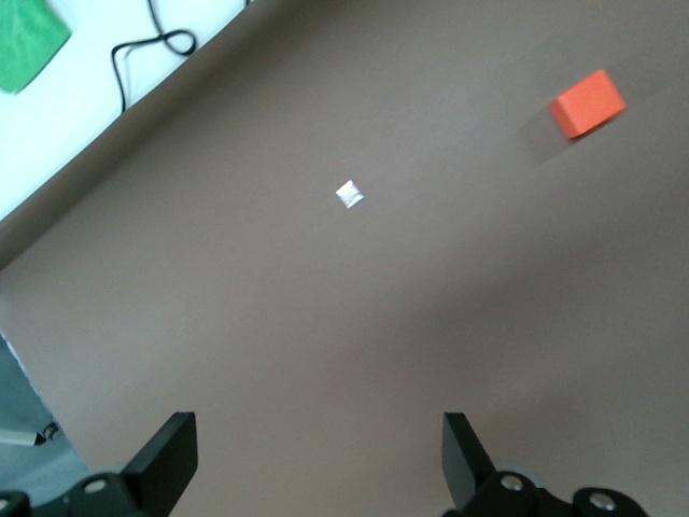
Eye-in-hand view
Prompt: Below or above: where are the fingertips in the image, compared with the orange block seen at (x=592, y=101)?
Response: Below

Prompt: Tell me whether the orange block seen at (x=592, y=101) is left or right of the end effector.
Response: Right!

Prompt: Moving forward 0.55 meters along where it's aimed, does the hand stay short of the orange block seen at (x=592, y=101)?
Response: no

